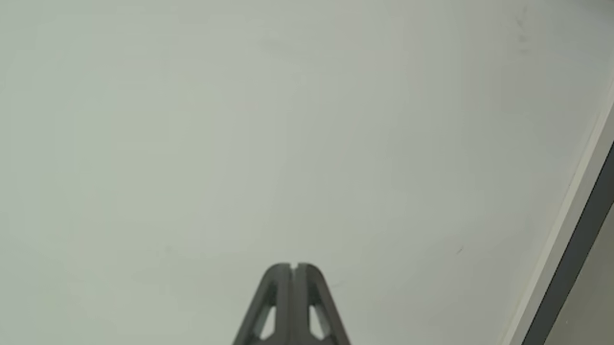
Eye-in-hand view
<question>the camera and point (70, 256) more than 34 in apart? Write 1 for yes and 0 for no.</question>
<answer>0</answer>
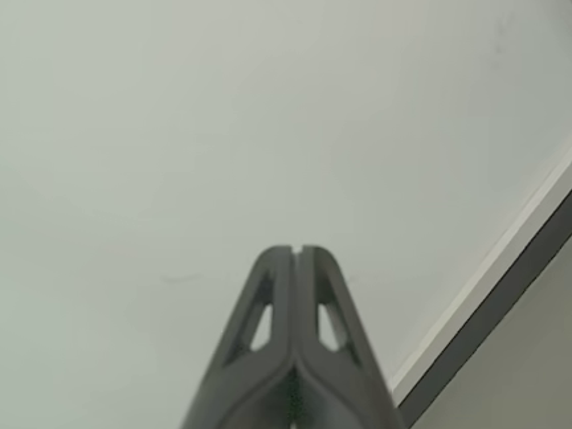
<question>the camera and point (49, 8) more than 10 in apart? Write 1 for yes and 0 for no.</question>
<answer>1</answer>
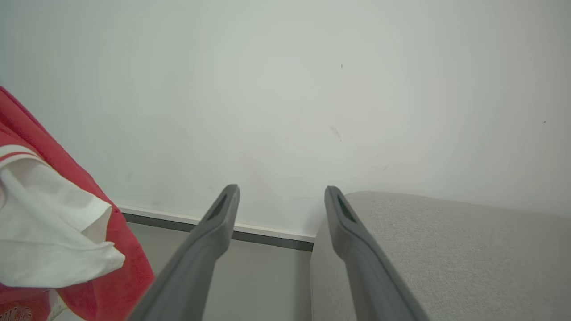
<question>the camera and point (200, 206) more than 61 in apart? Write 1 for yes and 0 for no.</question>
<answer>0</answer>
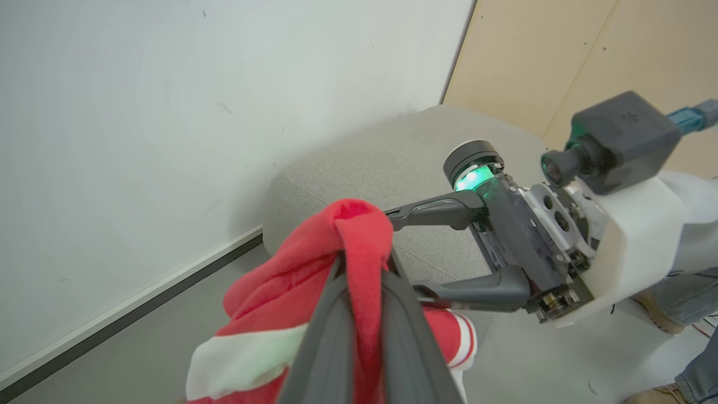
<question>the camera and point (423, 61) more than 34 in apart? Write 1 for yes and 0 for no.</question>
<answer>1</answer>
